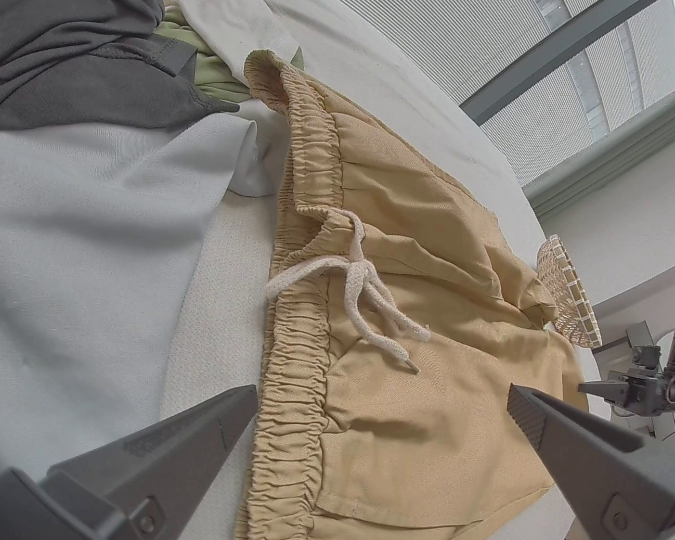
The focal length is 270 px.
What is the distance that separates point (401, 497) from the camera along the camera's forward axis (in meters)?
0.116

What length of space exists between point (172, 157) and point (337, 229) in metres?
0.091

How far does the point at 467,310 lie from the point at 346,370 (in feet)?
0.462

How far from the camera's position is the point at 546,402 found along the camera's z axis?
0.227 ft

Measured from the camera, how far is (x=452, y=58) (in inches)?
38.01

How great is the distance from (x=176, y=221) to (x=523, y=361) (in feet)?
1.125

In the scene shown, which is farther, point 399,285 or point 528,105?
point 528,105

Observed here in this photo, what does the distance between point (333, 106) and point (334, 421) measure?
0.182 m

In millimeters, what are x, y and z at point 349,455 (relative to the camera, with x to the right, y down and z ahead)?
(4, 90, 116)

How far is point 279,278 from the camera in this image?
5.49 inches

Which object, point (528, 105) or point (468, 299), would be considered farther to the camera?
point (528, 105)

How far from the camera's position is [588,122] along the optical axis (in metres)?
1.041

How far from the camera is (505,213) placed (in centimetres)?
55.5

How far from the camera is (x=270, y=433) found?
0.102m

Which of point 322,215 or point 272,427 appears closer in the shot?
point 272,427

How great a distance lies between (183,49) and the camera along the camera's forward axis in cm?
14.3

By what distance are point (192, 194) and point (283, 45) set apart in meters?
0.217

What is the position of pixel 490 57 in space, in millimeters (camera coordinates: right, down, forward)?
(705, -1031, 938)

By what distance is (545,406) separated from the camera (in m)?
0.066

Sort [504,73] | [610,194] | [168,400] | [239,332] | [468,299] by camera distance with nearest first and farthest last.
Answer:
1. [168,400]
2. [239,332]
3. [468,299]
4. [504,73]
5. [610,194]

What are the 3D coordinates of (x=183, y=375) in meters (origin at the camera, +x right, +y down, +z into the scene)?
(-0.067, 0.045, 0.106)

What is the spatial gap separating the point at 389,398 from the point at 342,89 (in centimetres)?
34.9

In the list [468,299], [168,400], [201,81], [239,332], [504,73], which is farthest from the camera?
[504,73]
